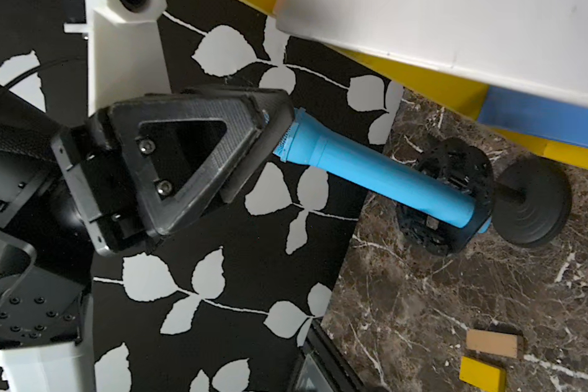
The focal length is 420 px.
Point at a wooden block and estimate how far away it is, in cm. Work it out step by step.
Position in the image: (481, 374)
Edge pixels: (460, 368), (505, 383)
Span in pixels = √((505 - 460)² + (383 - 368)²) = 47 px
Real span ≈ 5.7 cm
Distance from the camera = focal length × real span / span in pixels = 420 × 5.7 / 47 = 50.9 cm
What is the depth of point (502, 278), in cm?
56.1
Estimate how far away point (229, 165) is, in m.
0.183
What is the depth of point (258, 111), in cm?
18.1
